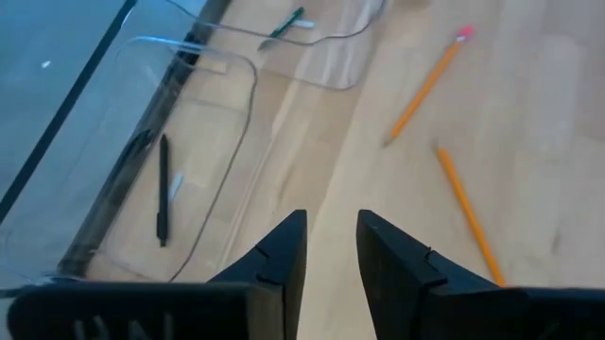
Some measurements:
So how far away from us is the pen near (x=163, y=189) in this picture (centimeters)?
Its depth is about 37.6 cm.
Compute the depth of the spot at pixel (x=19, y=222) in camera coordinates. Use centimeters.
It's roughly 36.4 cm from the lens.
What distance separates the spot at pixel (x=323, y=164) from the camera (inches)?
Its depth is about 14.3 in.
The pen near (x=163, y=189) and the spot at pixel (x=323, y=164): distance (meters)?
Estimated: 0.200 m.
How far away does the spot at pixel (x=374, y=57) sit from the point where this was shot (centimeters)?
Somewhere near 40.2 cm.
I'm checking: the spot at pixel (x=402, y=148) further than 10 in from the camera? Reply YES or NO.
YES
